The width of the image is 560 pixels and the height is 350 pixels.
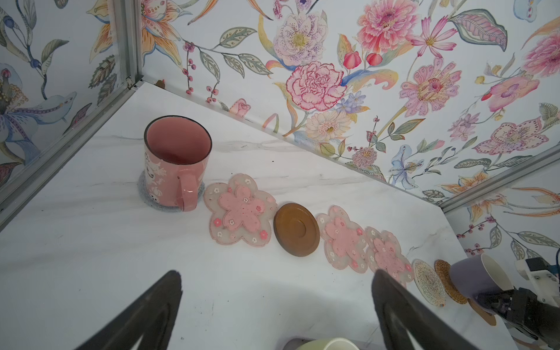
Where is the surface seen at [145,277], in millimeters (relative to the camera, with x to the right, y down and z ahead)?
(-189, 134, 276)

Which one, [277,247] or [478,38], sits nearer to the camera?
[277,247]

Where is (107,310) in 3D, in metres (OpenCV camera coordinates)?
(-0.212, 0.155, 0.242)

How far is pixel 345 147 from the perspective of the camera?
0.673 metres

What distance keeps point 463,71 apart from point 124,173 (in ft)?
2.563

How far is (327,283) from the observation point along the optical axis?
0.400 meters

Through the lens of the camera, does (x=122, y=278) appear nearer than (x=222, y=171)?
Yes

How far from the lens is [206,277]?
31.0 centimetres

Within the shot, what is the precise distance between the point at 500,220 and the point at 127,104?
3.866 feet

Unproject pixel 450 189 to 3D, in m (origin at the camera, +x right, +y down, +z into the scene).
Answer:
(0.684, 0.053, 0.807)

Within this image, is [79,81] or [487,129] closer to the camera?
[79,81]

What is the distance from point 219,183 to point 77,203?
212mm

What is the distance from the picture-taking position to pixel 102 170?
322 mm

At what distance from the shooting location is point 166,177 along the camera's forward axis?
26.9cm

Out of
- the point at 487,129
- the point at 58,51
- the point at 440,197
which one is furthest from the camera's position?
the point at 440,197

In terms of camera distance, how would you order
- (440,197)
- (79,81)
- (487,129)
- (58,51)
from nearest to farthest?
(58,51) → (79,81) → (487,129) → (440,197)

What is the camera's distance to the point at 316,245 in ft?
1.398

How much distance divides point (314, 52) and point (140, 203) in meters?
0.472

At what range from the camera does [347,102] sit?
0.562 metres

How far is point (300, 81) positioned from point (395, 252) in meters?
0.496

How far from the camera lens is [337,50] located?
1.540ft

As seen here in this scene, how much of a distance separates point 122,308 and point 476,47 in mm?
809

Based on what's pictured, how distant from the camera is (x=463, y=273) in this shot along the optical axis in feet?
1.746
